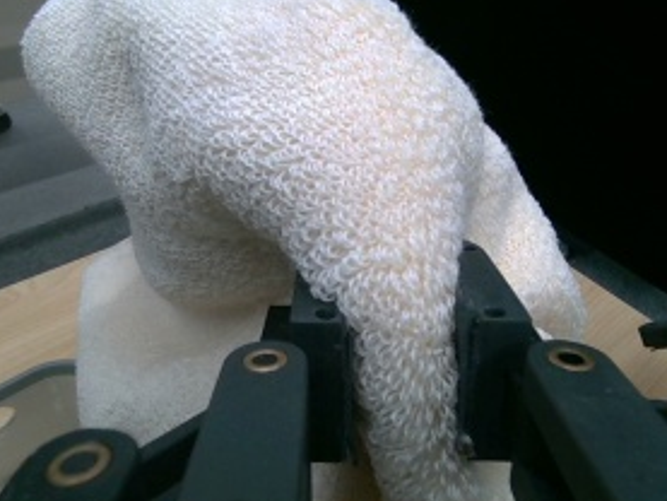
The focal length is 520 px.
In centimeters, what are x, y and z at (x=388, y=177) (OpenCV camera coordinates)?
(0.9, -1.2, 8.8)

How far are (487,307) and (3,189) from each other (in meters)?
1.709

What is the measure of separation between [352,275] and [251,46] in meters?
0.042

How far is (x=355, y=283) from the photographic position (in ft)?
0.276

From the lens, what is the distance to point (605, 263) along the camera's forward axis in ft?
3.518

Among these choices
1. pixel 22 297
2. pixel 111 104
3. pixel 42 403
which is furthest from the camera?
pixel 22 297

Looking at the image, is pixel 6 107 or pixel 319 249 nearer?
pixel 319 249

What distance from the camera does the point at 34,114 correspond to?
1790 mm

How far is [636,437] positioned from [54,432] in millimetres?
407

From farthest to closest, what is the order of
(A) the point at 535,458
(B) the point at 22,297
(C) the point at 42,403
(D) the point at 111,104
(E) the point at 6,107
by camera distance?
(E) the point at 6,107 > (B) the point at 22,297 > (C) the point at 42,403 > (D) the point at 111,104 > (A) the point at 535,458

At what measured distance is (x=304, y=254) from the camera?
87mm

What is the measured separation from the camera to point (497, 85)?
1.161 m

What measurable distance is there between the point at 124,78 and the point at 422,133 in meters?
0.057

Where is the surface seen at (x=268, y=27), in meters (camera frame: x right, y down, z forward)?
(-0.011, -0.038, 0.089)

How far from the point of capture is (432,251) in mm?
88

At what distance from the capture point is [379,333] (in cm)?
8.4

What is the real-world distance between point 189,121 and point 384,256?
39 millimetres

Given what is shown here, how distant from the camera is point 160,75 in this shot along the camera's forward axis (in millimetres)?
89

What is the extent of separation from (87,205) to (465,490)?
1553mm

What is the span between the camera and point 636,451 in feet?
0.177

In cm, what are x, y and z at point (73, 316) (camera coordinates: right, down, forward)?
(-24.0, 6.1, 48.2)

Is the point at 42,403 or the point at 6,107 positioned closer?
the point at 42,403

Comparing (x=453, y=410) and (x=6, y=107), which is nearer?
(x=453, y=410)
